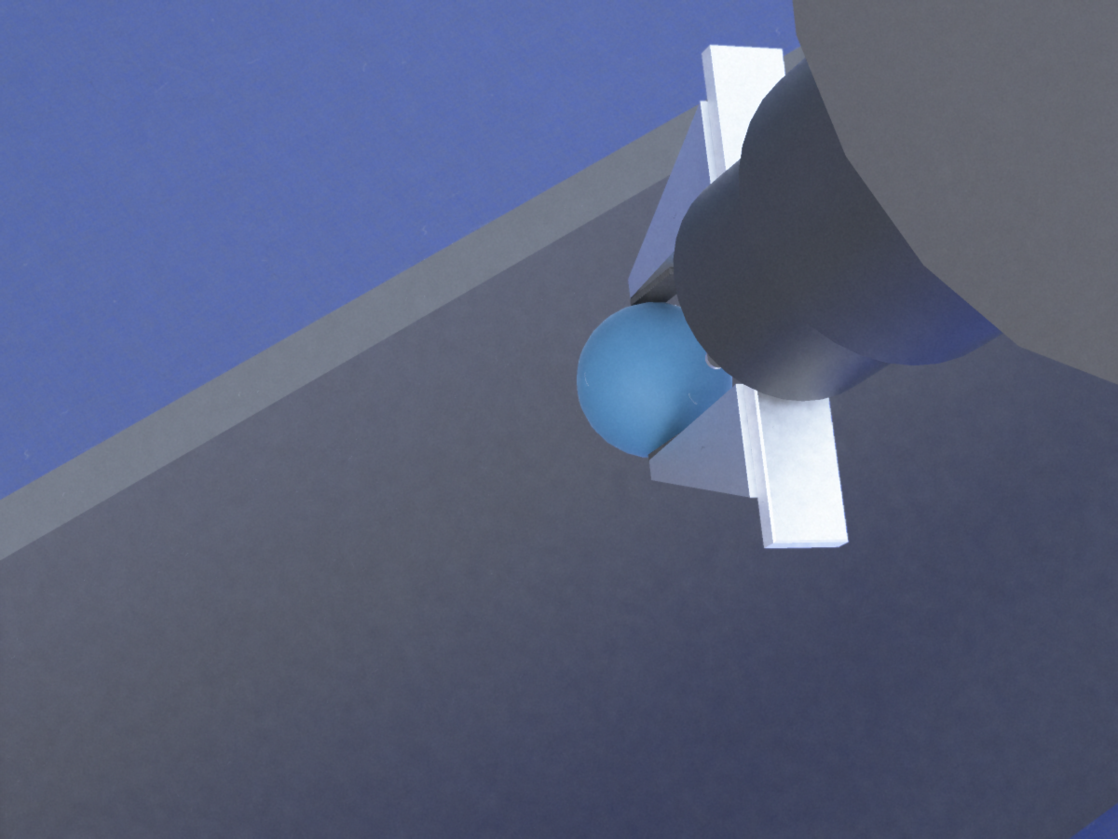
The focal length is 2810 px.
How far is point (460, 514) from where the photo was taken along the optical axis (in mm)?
1007

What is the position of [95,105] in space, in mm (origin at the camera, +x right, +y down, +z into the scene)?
(-345, -233, 2088)

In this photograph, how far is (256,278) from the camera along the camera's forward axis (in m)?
1.98

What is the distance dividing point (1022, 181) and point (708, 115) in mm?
202

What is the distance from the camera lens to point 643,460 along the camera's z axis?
1.07 m

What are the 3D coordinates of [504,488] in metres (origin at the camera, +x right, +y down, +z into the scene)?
(-0.020, 0.025, 1.015)

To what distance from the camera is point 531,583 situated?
1.07m

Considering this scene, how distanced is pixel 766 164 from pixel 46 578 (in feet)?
1.23

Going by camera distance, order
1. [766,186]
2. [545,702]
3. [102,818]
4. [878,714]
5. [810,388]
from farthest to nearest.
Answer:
1. [878,714]
2. [545,702]
3. [102,818]
4. [810,388]
5. [766,186]

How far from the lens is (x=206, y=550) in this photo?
0.92m

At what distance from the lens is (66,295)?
1973 mm

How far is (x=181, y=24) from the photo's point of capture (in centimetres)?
214.0

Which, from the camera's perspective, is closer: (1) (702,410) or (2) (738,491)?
(2) (738,491)

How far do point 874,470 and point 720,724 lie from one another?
14.9cm

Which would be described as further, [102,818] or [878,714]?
[878,714]

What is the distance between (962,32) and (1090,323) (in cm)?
5.5

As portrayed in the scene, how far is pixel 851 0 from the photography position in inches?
19.08

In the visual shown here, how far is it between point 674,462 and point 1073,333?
8.64 inches

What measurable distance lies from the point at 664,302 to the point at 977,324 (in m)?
0.16

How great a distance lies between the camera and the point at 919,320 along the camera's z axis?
56.8 centimetres

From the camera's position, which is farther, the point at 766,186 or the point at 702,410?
the point at 702,410

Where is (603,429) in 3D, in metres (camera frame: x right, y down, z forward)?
(0.011, 0.002, 0.711)

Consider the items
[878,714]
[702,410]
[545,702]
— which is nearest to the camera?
[702,410]
